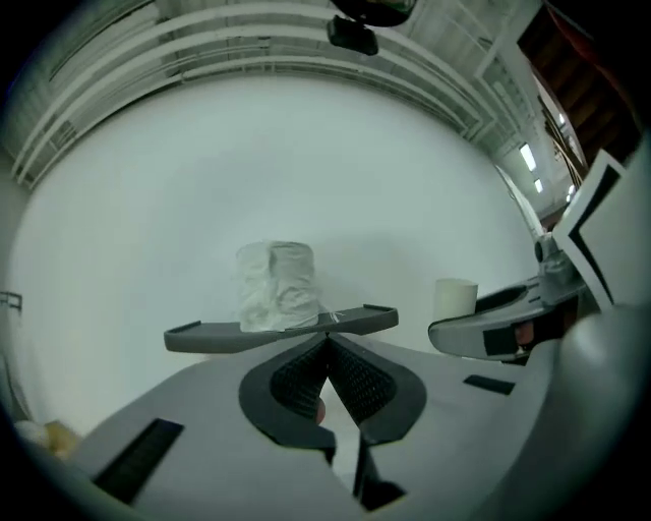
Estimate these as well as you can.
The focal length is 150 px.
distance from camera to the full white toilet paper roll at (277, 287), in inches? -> around 5.7 in
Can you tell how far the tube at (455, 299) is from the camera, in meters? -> around 0.108 m
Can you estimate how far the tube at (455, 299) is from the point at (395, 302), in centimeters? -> around 18.0 cm
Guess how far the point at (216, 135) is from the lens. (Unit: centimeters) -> around 31.1 cm
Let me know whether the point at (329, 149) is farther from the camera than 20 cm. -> yes
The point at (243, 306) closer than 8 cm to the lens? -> no
